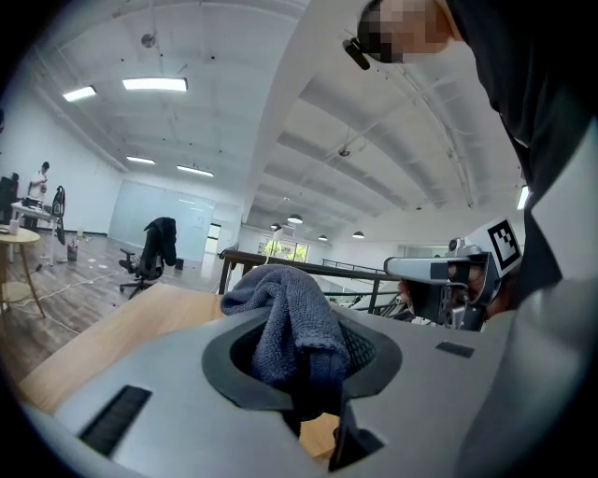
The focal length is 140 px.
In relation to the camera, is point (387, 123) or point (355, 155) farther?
point (355, 155)

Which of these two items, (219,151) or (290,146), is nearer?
(290,146)

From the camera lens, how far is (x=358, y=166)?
327.7cm

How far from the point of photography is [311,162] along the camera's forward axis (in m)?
3.504

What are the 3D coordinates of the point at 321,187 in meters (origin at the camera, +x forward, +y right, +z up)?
(4.561, 0.822, 1.740)

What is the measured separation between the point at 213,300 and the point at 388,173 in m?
4.246

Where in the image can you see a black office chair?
(150,253)

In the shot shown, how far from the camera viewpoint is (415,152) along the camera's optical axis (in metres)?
2.141

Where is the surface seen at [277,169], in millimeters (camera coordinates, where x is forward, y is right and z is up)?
(4078, -632, 2144)

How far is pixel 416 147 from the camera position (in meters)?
1.995

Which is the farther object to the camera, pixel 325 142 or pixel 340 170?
pixel 340 170

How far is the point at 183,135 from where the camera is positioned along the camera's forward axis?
2627 millimetres

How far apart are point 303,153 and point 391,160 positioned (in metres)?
1.983

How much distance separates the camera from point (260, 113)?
2.140 m

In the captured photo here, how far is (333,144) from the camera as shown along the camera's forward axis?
2.720 metres

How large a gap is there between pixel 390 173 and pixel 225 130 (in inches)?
165.12

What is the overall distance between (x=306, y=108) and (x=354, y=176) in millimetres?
2194

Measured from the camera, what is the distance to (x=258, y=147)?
1353 mm
